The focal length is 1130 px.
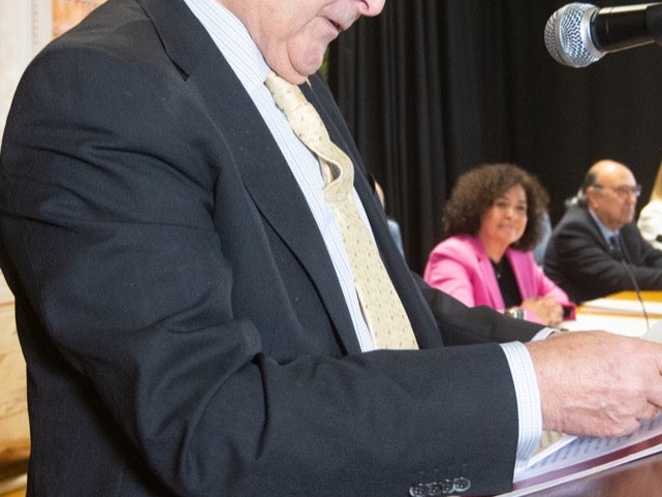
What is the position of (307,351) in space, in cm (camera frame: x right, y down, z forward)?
(-2, 10, 114)

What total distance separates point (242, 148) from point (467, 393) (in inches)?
13.7

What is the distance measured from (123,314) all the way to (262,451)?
0.54 ft

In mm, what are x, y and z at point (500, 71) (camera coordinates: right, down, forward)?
(1102, -1149, 7279)

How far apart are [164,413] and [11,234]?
0.24m

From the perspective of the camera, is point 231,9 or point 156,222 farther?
point 231,9

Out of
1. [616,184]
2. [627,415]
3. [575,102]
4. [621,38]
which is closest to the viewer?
[627,415]

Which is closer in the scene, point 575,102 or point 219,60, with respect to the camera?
point 219,60

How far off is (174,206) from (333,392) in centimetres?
22

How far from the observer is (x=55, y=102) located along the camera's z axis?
104cm

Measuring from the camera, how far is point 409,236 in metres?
6.40

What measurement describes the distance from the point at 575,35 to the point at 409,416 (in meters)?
0.70

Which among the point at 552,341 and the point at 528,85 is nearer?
the point at 552,341

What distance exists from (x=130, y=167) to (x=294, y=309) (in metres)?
0.24

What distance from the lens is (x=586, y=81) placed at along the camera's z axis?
7.19 metres

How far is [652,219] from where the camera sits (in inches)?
219

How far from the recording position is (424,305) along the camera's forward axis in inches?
56.1

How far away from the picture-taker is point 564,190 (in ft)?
24.0

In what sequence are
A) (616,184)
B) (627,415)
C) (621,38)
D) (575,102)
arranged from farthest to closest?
1. (575,102)
2. (616,184)
3. (621,38)
4. (627,415)

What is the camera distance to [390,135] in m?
6.17

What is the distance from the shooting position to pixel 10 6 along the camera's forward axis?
413cm

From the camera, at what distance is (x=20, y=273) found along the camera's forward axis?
1.09m

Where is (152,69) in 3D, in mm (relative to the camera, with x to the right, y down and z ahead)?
(-170, -171, 1085)
